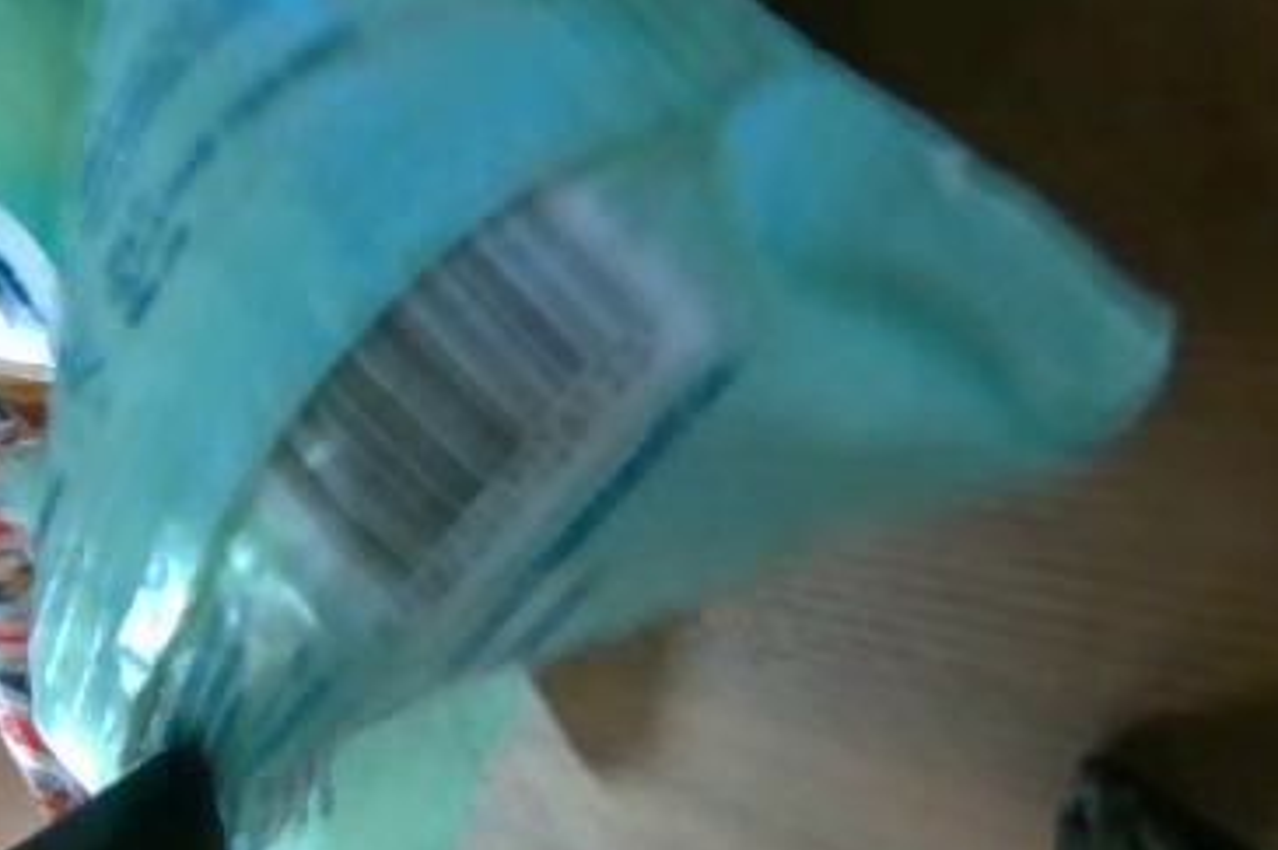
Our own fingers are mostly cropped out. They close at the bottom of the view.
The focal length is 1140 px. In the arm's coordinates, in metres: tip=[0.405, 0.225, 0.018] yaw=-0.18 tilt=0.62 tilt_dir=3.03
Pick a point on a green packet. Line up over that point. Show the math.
Green packet: at (561, 313)
Spot straight below the gripper: (780, 654)
Error right in the image ≈ 0.006 m (measured parallel to the ground, though from here the point appears left of the landing spot)
Error up in the image ≈ 0.052 m
Image right, in the arm's axes = (cos(yaw), sin(yaw)) = (cos(-0.18), sin(-0.18)) = (0.984, -0.179)
Image up, in the arm's axes = (-sin(yaw), cos(yaw)) = (0.179, 0.984)
Move = error right · image right + error up · image up = 0.006 · (0.984, -0.179) + 0.052 · (0.179, 0.984) = (0.015, 0.050) m
Goal = tip + move = (0.405, 0.225) + (0.015, 0.050) = (0.420, 0.275) m
Length of the move = √(0.015² + 0.050²) = 0.052 m
Lined up to begin with (within 0.02 m)? 0.052 ≥ 0.02, so no
